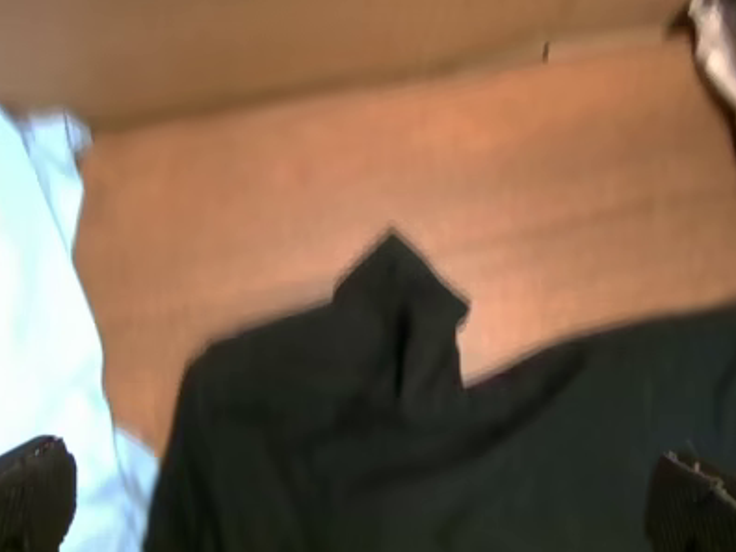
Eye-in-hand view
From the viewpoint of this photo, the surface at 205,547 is 16 inches away.
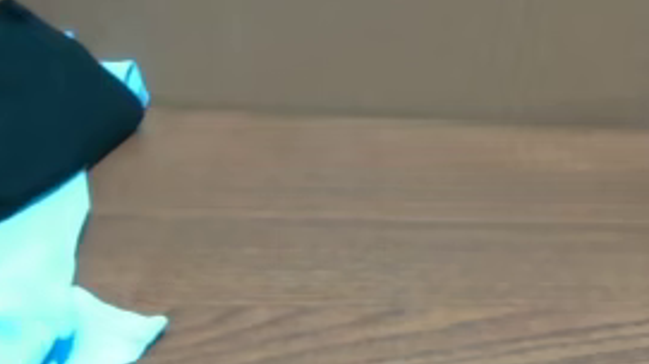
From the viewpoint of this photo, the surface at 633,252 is 19 inches away.
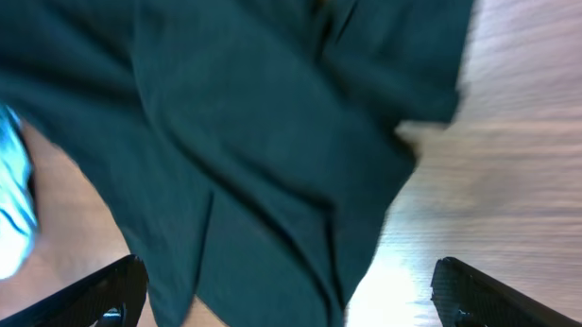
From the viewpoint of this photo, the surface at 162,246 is 15 inches away.
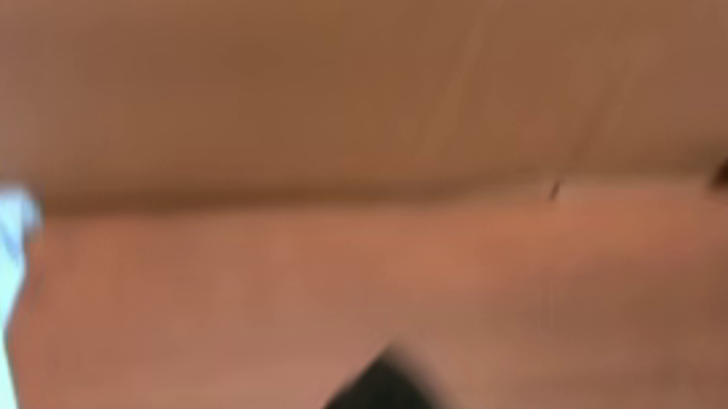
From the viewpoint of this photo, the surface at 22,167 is 24 inches away.
